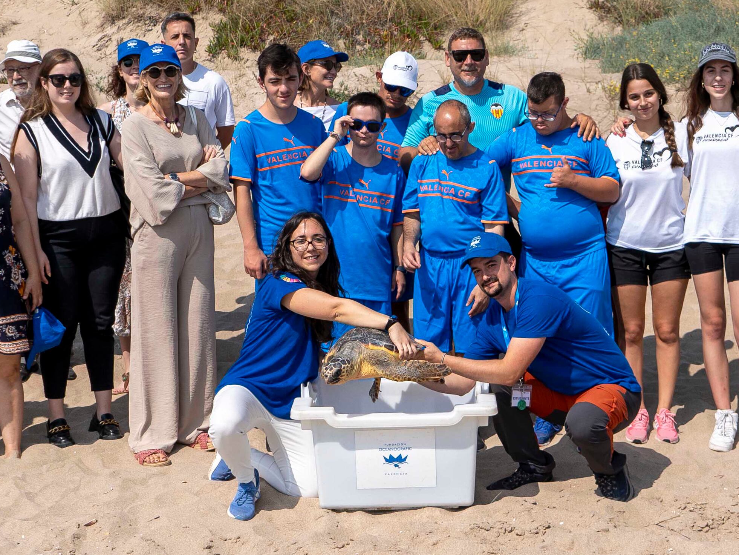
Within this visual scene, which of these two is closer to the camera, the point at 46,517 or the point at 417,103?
the point at 46,517

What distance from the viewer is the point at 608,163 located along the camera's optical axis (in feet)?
18.0

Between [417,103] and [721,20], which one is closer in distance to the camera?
[417,103]

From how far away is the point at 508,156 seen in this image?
18.3 ft

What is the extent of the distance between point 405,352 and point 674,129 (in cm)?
191

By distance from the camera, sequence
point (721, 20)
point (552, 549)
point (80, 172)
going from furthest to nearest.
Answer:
point (721, 20), point (80, 172), point (552, 549)

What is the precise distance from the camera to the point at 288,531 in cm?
487

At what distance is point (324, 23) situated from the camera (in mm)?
12569

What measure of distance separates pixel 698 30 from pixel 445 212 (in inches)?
276

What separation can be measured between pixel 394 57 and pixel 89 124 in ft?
5.00

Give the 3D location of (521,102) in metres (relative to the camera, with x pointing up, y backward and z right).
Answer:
(0.88, -5.86, 0.76)

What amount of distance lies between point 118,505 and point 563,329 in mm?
2048

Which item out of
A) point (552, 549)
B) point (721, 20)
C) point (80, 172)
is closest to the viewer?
point (552, 549)

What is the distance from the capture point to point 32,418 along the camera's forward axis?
6.37 m

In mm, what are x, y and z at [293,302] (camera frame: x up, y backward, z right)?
(-104, -4979, -310)

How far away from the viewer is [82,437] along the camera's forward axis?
601cm

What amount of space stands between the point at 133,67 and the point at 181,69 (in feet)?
1.43

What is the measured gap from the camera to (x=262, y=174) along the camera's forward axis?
5491 mm

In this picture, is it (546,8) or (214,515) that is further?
(546,8)

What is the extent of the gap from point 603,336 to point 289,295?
134 centimetres

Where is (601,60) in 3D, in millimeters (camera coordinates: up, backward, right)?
(2087, -11195, 2241)

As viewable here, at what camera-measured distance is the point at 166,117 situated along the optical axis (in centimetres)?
555

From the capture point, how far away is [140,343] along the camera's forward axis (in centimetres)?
562
